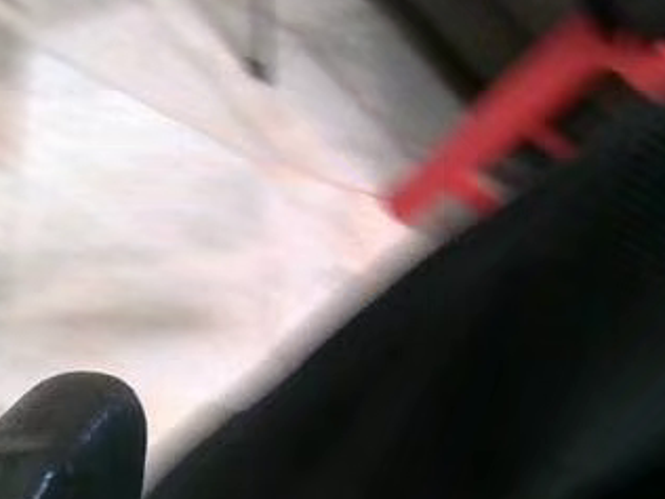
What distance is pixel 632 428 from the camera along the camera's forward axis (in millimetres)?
74

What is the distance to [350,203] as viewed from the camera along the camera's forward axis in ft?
3.969

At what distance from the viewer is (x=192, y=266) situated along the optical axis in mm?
977

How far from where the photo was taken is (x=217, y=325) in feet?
3.101

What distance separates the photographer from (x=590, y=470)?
0.249 feet

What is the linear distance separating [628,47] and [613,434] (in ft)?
3.195

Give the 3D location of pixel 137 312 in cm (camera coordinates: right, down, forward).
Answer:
(-20.3, 6.7, 90.2)

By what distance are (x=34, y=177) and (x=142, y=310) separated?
18.6cm

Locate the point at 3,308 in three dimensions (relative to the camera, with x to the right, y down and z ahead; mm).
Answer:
(-318, 58, 835)

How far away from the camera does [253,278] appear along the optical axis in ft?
3.333

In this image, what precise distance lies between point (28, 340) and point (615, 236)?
2.696ft

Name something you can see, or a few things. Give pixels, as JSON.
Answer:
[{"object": "cloth", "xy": [619, 409]}]

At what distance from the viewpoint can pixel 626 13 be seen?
3.030 feet

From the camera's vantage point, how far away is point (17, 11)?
1.063 meters
